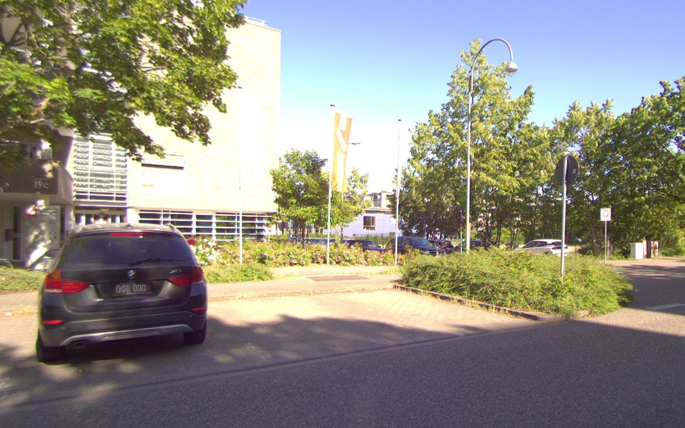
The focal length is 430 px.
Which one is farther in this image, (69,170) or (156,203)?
(156,203)

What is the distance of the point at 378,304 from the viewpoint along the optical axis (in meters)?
8.33

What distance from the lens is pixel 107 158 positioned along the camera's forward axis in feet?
67.7

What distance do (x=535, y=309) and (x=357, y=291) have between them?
391 cm

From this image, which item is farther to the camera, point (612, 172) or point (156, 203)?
point (612, 172)

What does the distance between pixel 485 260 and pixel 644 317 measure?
147 inches

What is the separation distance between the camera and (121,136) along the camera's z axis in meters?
11.3

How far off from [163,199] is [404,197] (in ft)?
88.3

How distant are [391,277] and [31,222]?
11713 millimetres

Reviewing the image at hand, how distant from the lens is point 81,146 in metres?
20.4

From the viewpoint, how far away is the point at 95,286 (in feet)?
15.5

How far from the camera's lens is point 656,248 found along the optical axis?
88.0 feet

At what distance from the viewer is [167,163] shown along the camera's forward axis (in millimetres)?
21750

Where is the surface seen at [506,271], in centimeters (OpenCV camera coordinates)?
(350, 118, 889)

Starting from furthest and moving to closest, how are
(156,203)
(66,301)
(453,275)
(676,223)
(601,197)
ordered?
(676,223) > (601,197) > (156,203) > (453,275) > (66,301)

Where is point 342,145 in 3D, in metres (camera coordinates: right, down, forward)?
(0.01, -2.63, 17.48)

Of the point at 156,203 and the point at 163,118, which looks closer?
the point at 163,118

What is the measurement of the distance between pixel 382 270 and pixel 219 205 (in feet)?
39.1

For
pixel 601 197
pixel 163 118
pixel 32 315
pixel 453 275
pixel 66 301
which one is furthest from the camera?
pixel 601 197

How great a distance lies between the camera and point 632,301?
916 centimetres

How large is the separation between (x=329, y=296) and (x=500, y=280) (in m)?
3.59

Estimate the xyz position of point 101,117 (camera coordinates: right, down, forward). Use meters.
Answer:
(-6.70, -2.59, 12.61)

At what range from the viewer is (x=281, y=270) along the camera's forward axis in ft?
41.3
